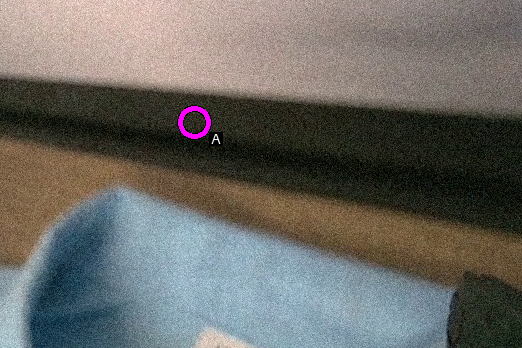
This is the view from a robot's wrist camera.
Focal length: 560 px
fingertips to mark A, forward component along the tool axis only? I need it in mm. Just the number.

139

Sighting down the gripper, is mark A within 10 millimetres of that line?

nope

